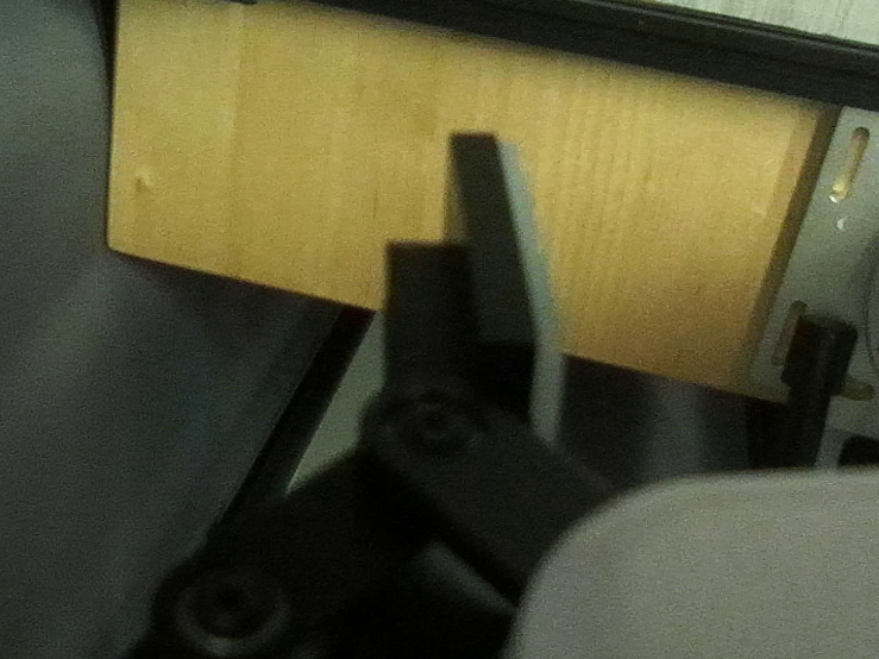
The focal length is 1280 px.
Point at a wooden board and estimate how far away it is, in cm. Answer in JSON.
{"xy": [292, 104], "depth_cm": 54.6}
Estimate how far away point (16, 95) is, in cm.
51.1
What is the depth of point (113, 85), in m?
0.57
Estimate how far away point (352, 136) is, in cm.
54.3
